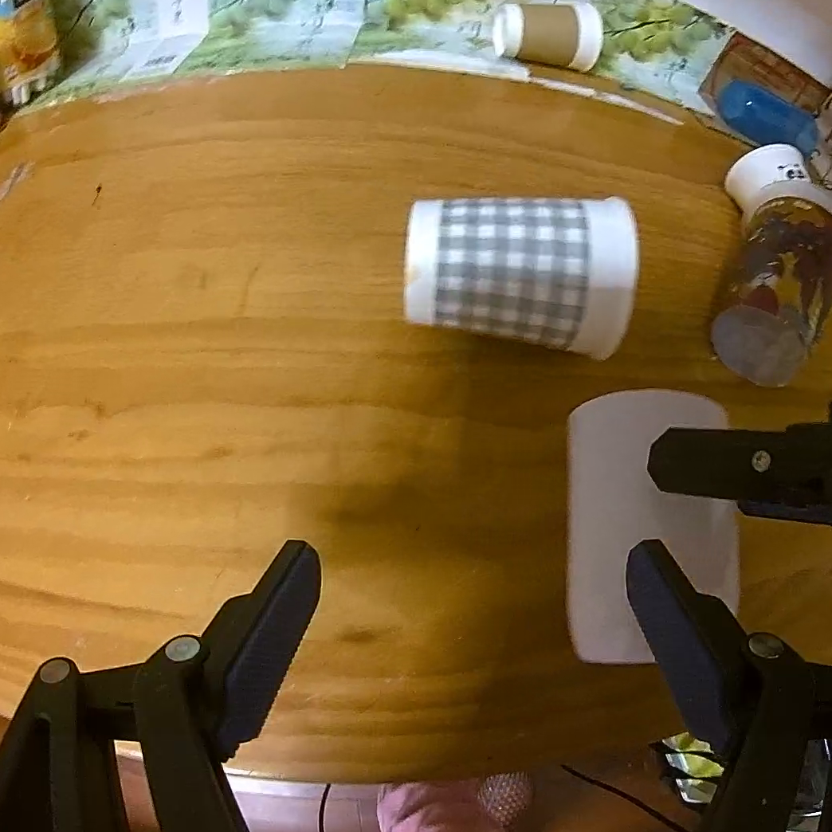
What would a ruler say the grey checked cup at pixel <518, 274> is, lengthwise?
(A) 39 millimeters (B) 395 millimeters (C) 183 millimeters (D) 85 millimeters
(D)
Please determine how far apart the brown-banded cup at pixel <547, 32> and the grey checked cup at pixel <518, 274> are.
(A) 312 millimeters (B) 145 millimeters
(A)
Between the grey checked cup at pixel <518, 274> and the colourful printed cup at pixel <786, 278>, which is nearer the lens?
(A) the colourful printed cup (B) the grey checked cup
(B)
